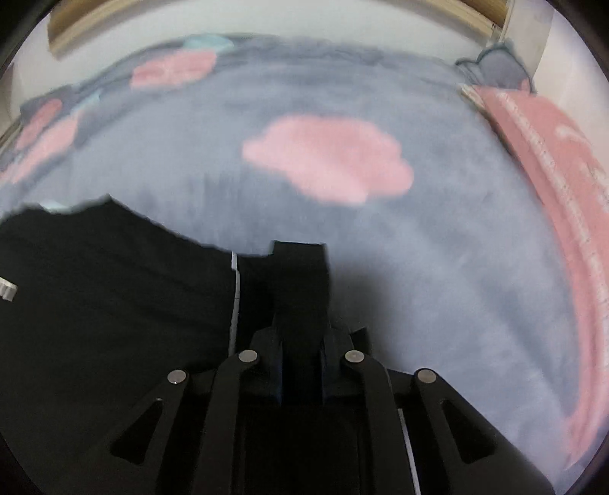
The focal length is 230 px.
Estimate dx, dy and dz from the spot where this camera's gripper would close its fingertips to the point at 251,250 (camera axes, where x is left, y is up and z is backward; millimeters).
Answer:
(32, 38, -8)

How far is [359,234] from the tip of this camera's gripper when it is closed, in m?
0.064

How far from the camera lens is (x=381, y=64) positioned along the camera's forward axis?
1.184 ft

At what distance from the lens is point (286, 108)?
0.767ft

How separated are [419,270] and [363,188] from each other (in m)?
0.075

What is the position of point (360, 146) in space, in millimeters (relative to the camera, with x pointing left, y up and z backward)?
(-54, 101, -203)

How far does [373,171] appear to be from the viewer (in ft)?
0.610

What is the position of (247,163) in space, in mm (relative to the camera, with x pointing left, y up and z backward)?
(45, 73, -177)

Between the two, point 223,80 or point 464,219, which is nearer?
point 464,219

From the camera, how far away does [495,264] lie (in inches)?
5.91

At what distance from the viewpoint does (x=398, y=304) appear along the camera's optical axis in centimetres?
12.8

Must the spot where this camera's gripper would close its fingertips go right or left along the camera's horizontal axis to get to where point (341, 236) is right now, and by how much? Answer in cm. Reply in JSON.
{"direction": "right", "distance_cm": 2.3}

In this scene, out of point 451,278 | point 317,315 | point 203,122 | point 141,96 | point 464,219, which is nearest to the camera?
point 317,315

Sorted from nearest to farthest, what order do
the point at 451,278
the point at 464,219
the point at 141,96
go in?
the point at 451,278 → the point at 464,219 → the point at 141,96

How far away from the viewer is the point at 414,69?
0.367 metres

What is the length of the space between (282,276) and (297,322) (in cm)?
2.5

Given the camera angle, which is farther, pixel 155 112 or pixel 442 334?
pixel 155 112

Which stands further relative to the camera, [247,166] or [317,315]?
[247,166]

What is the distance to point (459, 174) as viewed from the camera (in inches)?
8.11

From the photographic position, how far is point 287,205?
0.157m

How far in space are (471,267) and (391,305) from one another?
3.21 inches

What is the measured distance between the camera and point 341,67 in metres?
0.328

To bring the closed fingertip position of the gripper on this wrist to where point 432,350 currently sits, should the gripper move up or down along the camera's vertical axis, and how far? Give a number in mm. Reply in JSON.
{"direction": "down", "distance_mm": 21}

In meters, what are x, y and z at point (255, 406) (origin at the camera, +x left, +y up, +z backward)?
(0.014, -0.046, -0.059)

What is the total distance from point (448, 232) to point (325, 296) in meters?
0.124

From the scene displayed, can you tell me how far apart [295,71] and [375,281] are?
1.196 feet

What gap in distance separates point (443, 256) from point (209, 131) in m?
0.239
